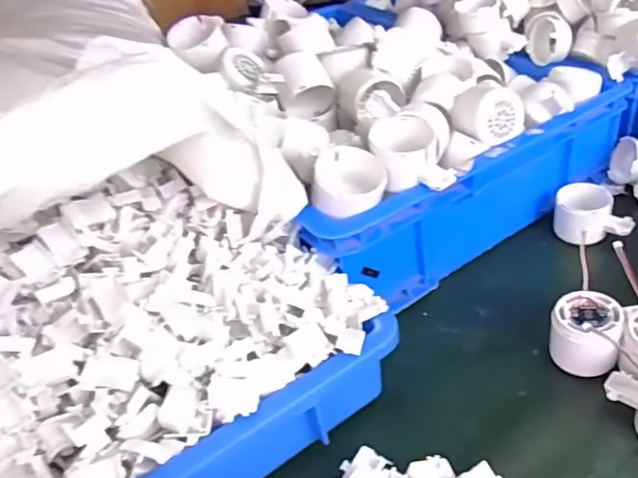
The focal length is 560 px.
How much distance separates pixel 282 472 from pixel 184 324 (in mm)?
131

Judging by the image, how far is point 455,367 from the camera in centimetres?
47.4

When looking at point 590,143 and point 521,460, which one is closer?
point 521,460

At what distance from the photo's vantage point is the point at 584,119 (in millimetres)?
574

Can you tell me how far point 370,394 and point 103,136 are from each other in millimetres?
254

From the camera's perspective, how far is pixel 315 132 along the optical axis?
1.872 feet

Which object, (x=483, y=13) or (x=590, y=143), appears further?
(x=483, y=13)

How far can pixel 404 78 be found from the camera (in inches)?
24.52

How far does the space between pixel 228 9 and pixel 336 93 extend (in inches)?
41.48

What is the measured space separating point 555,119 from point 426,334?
26.2cm

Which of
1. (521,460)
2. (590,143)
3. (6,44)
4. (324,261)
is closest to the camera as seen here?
(521,460)

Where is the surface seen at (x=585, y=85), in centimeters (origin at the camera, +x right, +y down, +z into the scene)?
(29.7, -17.2, 59.7)

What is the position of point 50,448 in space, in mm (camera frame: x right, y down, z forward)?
(-160, 130, 374)

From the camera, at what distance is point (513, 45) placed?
685 mm

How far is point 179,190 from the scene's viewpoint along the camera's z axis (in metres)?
0.490

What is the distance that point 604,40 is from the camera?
635 mm

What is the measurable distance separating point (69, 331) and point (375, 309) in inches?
8.13

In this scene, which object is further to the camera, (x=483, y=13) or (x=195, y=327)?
(x=483, y=13)

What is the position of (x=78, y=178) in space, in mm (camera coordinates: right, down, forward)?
(-128, -31, 351)

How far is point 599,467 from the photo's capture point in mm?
362

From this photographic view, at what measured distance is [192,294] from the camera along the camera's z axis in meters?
0.420

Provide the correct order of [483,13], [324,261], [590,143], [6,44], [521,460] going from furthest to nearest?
[483,13] > [590,143] > [6,44] > [324,261] > [521,460]

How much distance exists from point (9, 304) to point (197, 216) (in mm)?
135
